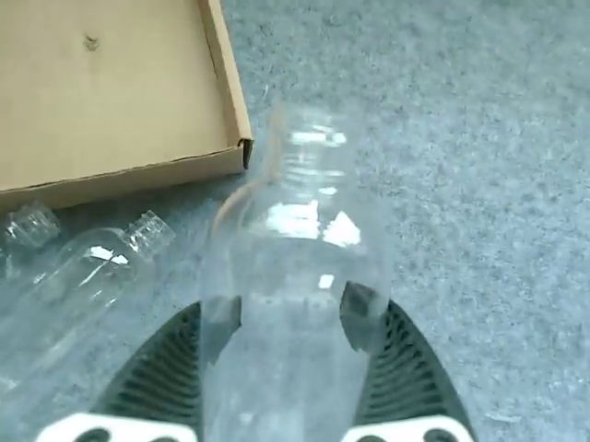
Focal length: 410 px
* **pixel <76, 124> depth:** 22 cm
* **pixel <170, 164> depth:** 19 cm
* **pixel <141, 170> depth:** 19 cm
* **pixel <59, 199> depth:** 20 cm
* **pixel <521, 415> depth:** 22 cm
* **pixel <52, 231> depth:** 21 cm
